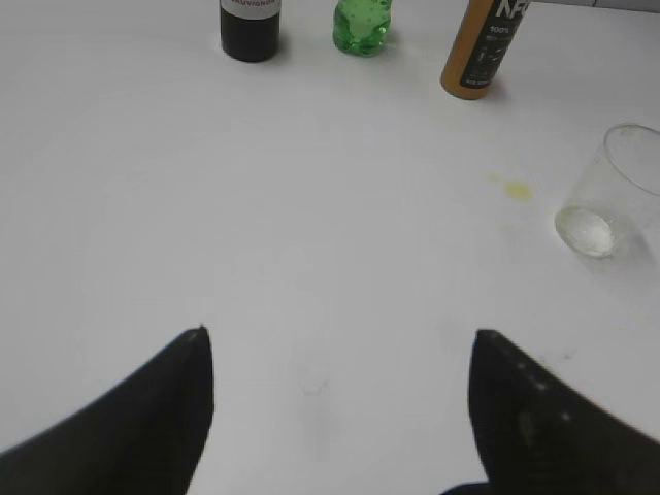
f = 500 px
Q1. Suppose the wine bottle near x=249, y=21 gets towed away from the cup near x=613, y=203. Which side of the wine bottle near x=249, y=21 is at the back, right or left?
A1. Right

Q2. Sweeping the wine bottle near x=249, y=21 closer to the green soda bottle near x=361, y=20: fingers go on which side of the wine bottle near x=249, y=21, right or left, in the camera view?
A2. Left

Q3. Within the frame, could more equal-width items be lined up side by side to the right of the cup near x=613, y=203 than to its left?
A3. No

